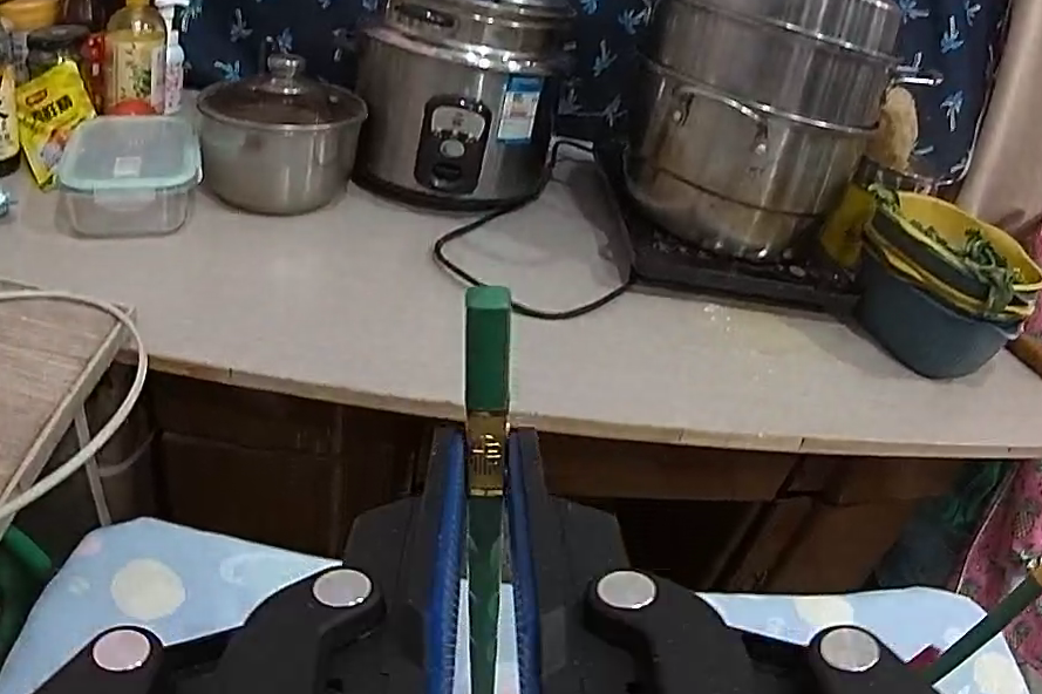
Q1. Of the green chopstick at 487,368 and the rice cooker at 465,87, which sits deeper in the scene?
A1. the rice cooker

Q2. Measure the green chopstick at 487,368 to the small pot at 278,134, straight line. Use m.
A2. around 0.636 m

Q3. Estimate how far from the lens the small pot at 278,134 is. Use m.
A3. around 0.696 m

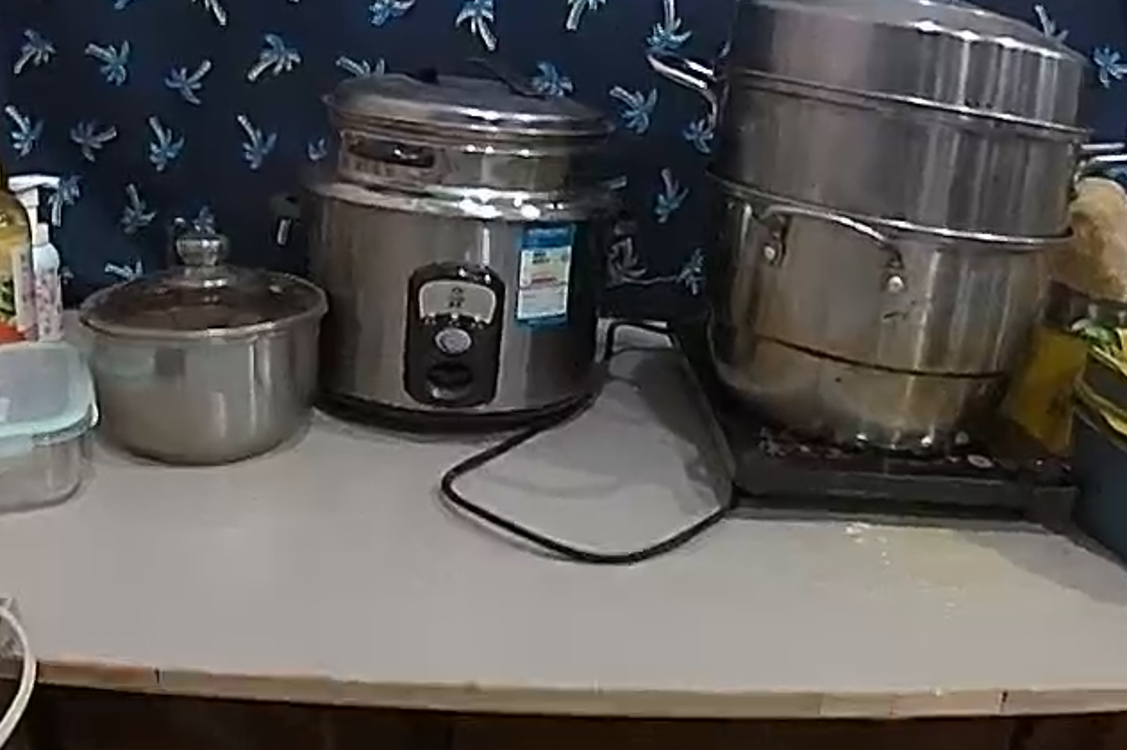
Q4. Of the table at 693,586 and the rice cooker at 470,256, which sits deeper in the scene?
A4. the rice cooker

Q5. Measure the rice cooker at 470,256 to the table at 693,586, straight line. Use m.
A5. around 0.292 m

